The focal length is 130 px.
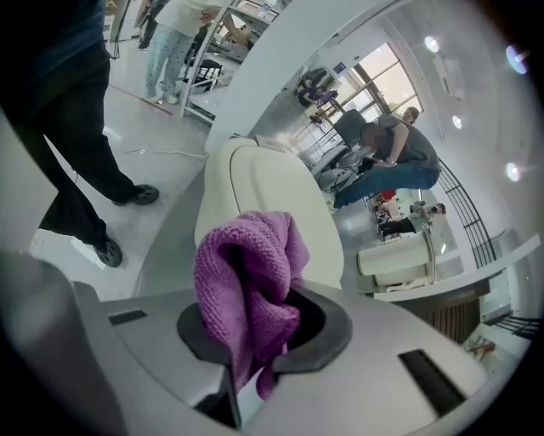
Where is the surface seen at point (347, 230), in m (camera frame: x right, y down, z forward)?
(0.907, 0.170, 1.376)

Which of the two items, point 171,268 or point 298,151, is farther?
point 298,151

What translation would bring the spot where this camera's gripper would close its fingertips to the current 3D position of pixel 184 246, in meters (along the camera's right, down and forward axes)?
(-0.292, 0.054, 0.288)

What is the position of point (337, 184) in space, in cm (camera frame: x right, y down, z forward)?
(61.9, -29.2, 109.4)

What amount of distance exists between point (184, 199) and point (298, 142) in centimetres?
158.0

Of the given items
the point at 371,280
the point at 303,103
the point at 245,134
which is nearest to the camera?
the point at 245,134

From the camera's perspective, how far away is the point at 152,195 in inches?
23.57

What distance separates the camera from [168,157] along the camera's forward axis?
76.2 centimetres

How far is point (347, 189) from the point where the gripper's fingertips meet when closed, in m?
1.124

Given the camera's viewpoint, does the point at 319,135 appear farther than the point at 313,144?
Yes

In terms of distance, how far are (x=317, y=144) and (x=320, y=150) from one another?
0.446 feet

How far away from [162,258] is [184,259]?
2.89 inches

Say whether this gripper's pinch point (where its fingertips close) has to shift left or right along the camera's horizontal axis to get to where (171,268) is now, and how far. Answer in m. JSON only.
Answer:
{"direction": "left", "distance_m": 0.322}

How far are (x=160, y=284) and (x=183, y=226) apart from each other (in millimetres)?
215

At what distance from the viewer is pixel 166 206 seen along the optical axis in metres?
0.670

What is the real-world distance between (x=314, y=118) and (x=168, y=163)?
339.1cm

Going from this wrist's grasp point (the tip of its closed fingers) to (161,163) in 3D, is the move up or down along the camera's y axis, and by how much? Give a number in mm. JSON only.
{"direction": "up", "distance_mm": 432}

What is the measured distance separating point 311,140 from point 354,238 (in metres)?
1.666

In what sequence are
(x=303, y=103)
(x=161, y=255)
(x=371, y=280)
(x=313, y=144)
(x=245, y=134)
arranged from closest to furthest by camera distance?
(x=161, y=255) < (x=245, y=134) < (x=371, y=280) < (x=313, y=144) < (x=303, y=103)

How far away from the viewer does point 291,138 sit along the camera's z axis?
1.464 m

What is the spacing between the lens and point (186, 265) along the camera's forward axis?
14.83 inches

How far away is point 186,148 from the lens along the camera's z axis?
2.855 feet

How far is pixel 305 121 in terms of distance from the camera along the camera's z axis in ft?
7.607

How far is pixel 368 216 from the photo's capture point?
2.455 meters

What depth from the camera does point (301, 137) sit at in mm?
1693

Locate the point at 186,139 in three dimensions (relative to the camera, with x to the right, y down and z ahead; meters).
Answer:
(-0.720, -0.660, 0.893)
